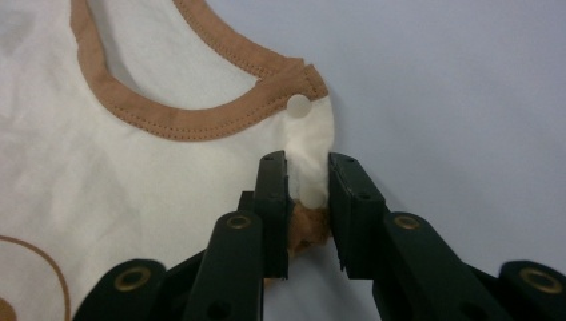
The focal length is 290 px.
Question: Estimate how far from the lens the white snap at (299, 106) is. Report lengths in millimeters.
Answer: 101 mm

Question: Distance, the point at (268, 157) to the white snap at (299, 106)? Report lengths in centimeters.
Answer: 2.1 cm

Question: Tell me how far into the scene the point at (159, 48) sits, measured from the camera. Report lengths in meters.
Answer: 0.129 m

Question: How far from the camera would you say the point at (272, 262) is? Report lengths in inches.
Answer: 3.1 in

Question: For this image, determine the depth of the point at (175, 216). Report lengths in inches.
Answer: 4.5 in

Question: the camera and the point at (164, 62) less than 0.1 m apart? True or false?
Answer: false

